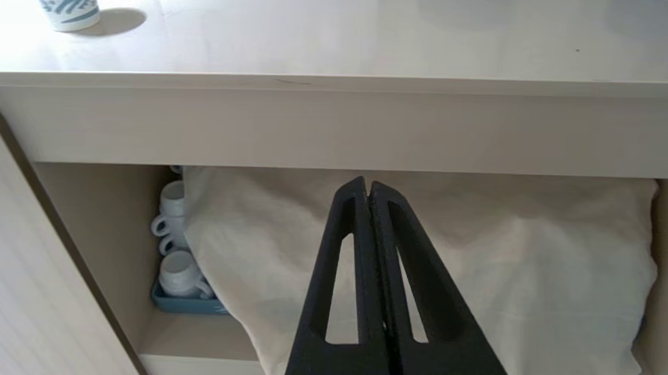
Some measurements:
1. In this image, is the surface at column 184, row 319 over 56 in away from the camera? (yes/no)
no
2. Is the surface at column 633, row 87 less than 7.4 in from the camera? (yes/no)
no
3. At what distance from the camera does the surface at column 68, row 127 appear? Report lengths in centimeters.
The depth is 49.2 cm.
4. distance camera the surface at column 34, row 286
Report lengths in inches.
I'd say 25.9 in.
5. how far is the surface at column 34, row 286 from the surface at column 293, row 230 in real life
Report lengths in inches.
Best guess: 14.6 in.
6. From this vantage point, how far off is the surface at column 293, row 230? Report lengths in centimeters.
The depth is 75.9 cm.
